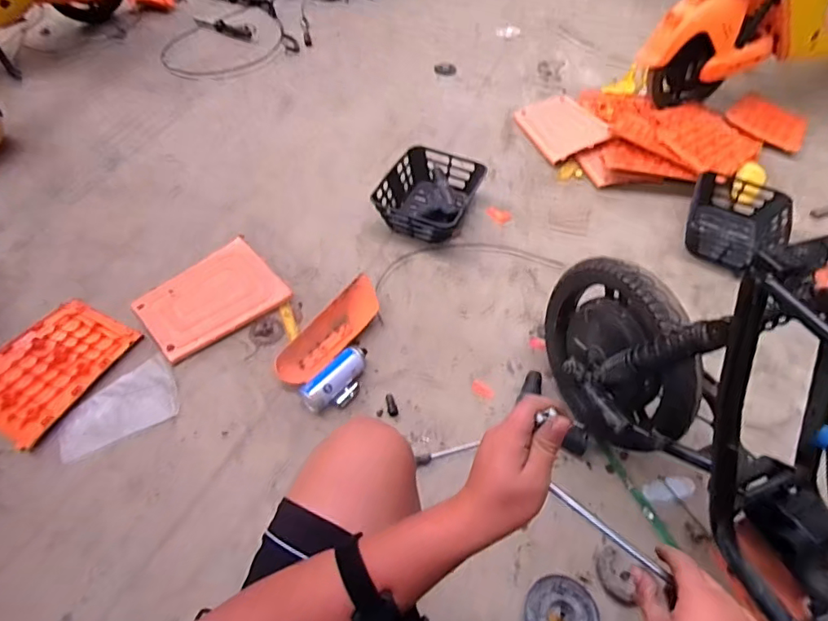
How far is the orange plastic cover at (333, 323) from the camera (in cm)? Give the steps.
Endpoints: (280, 381), (375, 289)
Physical span ≈ 32.1 cm
Span in the image = √((375 − 280)² + (381 − 289)²) = 132 px
Focal length ≈ 500 px
Depth = focal length × physical span / span in the image = 500 × 32.1 / 132 = 121.6 cm
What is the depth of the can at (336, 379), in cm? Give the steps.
Endpoints: (305, 405), (366, 350)
Physical span ≈ 18.5 cm
Span in the image = √((366 − 305)² + (405 − 350)²) = 82 px
Depth = focal length × physical span / span in the image = 500 × 18.5 / 82 = 112.8 cm
